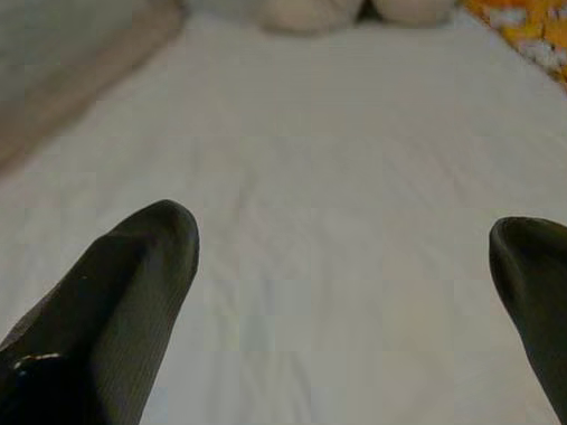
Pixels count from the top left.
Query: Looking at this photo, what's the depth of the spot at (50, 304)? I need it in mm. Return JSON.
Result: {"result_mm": 67}
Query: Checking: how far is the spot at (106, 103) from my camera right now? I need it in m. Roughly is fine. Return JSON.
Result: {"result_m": 0.80}
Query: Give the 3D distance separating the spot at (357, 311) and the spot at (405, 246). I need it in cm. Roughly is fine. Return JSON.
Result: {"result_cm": 9}
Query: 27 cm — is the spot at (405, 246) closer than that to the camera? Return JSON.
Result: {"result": false}
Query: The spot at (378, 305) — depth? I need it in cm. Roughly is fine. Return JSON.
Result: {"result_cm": 38}
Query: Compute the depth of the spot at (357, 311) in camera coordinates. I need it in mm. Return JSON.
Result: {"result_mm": 373}
